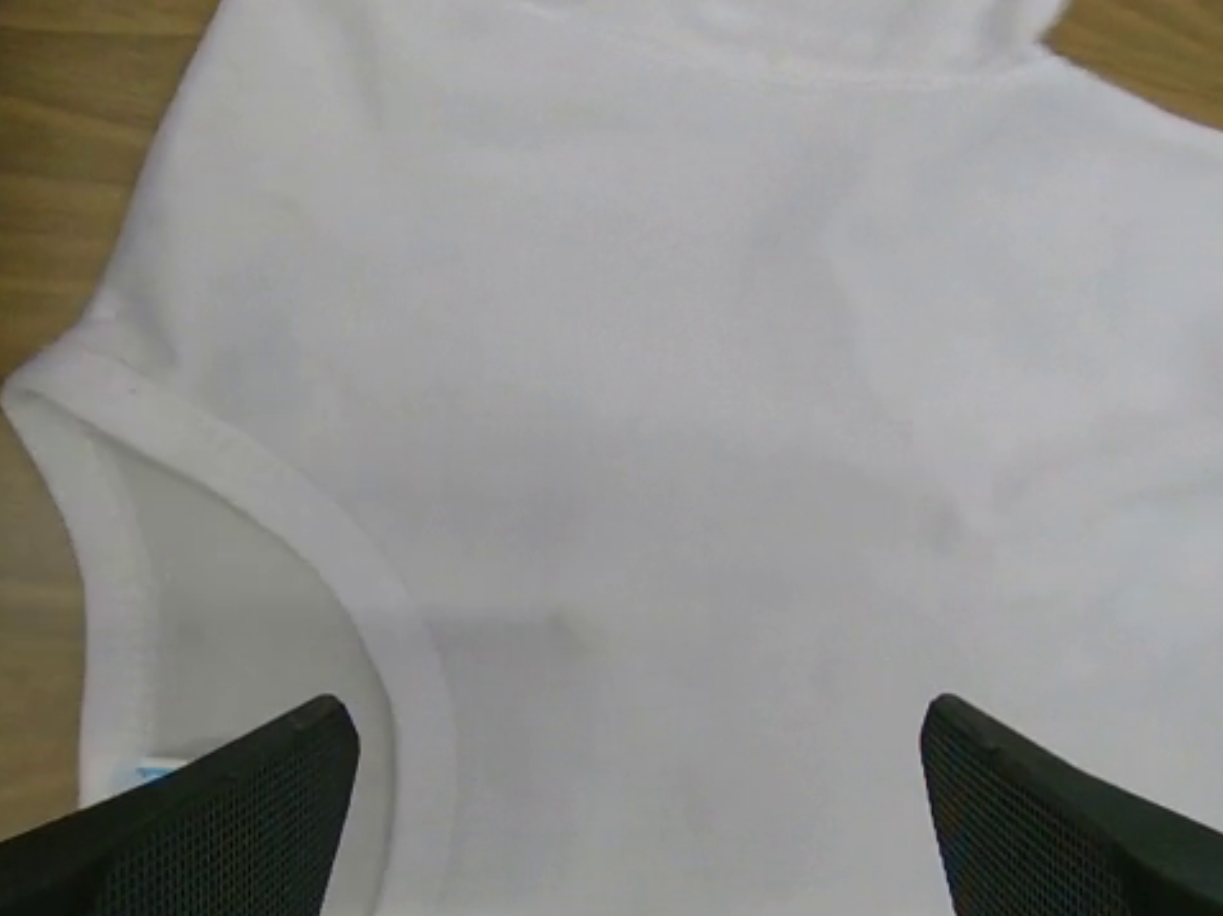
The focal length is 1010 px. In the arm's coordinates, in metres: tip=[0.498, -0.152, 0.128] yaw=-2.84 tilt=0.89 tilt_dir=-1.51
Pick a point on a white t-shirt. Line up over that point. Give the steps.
White t-shirt: pixel (635, 379)
Where the gripper would land: (529, 665)
Offset right in the picture ≈ 0.026 m
Offset up in the picture ≈ 0.071 m
Picture right, in the arm's axes = (cos(yaw), sin(yaw)) = (cos(-2.84), sin(-2.84)) = (-0.955, -0.297)
Picture up, in the arm's axes = (-sin(yaw), cos(yaw)) = (0.297, -0.955)
Move = offset right × picture right + offset up × picture up = 0.026 × (-0.955, -0.297) + 0.071 × (0.297, -0.955) = (-0.004, -0.076) m
Target = tip + move = (0.498, -0.152) + (-0.004, -0.076) = (0.494, -0.228) m
Distance to move = √((-0.004)² + (-0.076)²) = 0.076 m
Lined up before moving (within 0.02 m)? 0.076 ≥ 0.02, so no
